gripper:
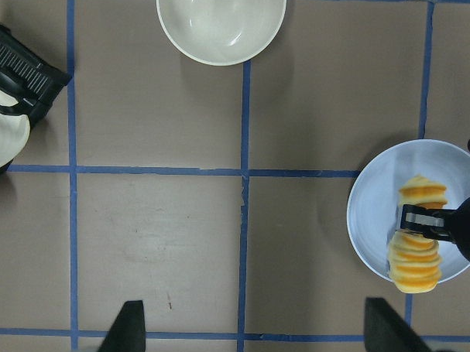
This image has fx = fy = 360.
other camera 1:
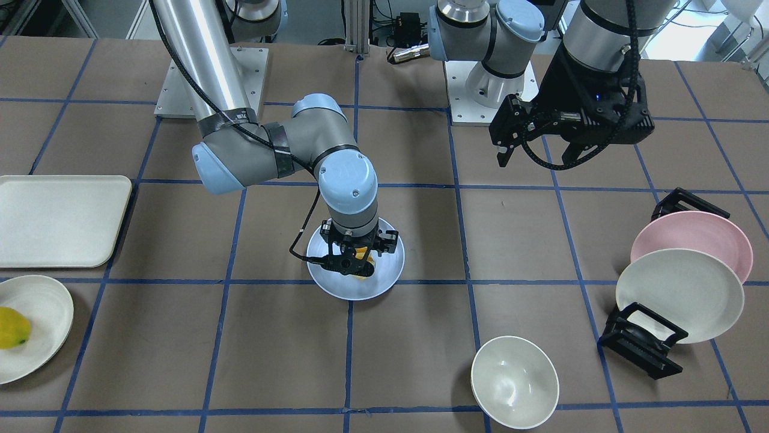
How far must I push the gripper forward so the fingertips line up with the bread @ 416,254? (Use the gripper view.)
0.289 metres

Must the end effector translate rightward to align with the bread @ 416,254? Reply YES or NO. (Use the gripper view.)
YES

